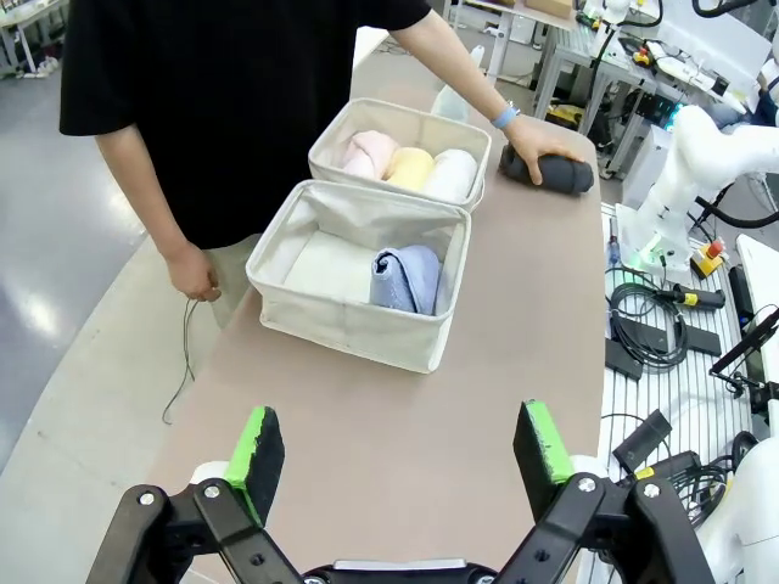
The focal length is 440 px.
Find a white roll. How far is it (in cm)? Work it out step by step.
Pixel: (453, 175)
Edge pixels: (434, 169), (474, 183)
Size in the image = √((474 - 434)² + (183 - 169)²) = 42 px
Real size ≈ 7.5 cm
Depth = focal length × real size / size in the image = 440 × 7.5 / 42 = 78.6 cm
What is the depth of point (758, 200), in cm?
255.2
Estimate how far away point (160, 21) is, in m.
0.424
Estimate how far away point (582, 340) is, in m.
0.692
